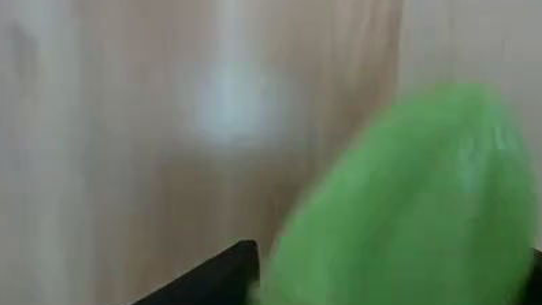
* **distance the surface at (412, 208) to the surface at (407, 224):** 0.3 cm
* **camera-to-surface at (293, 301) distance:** 9.1 cm
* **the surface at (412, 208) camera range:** 8.4 cm
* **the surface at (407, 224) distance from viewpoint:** 8.4 cm
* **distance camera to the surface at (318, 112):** 11.6 cm
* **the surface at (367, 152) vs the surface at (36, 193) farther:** the surface at (36, 193)
